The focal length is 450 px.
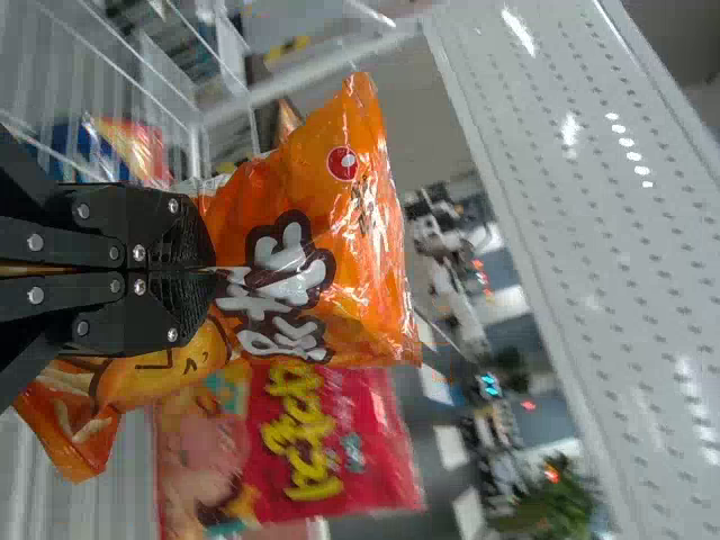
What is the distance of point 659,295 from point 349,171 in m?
0.310

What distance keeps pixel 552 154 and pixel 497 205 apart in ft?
0.240

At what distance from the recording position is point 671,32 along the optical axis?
6.410ft

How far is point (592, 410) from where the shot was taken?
1.140 feet

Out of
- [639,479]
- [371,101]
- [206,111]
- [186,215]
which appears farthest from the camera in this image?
[206,111]

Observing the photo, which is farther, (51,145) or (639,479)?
(51,145)

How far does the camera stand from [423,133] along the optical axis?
216.7cm

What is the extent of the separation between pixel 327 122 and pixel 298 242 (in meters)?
0.054

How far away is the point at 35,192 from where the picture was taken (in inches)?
4.06

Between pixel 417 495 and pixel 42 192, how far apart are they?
0.357m

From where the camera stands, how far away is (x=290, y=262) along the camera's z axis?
176 millimetres

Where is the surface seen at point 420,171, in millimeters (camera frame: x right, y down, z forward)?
(300, -524, 2421)

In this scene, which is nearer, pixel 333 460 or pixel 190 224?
pixel 190 224

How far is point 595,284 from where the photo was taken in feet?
1.243

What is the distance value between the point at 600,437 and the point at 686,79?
2.612 metres

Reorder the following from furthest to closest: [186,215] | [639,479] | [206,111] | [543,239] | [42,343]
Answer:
[206,111]
[543,239]
[639,479]
[186,215]
[42,343]

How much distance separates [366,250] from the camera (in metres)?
0.195

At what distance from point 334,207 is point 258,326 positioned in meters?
0.064

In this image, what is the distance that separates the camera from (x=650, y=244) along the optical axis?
37.5 cm

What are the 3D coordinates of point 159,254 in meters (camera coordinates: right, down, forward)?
(-0.068, -0.004, 0.146)

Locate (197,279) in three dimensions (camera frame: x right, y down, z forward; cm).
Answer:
(-6.2, 0.5, 16.4)

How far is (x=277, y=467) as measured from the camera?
1.146 ft

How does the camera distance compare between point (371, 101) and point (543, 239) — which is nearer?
point (371, 101)
